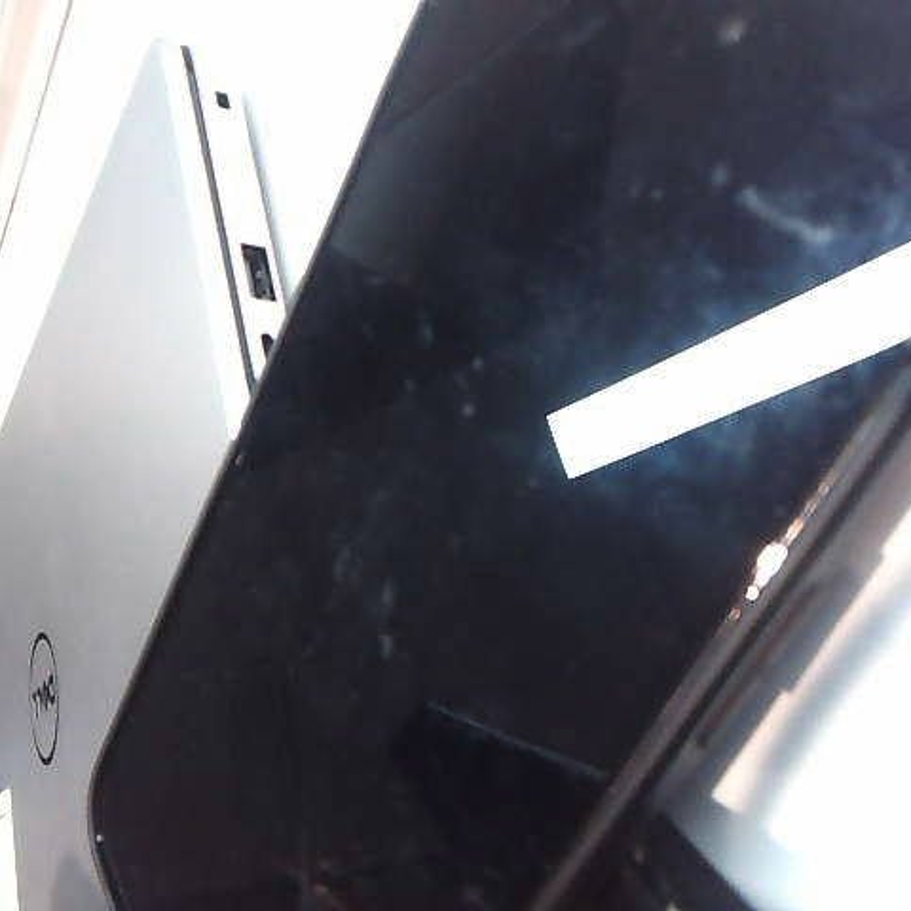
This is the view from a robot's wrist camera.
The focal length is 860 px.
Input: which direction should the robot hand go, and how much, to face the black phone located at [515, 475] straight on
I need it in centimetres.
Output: right: 2.4 / up: 3.2
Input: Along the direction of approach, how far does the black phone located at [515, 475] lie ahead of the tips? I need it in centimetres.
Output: 1.4
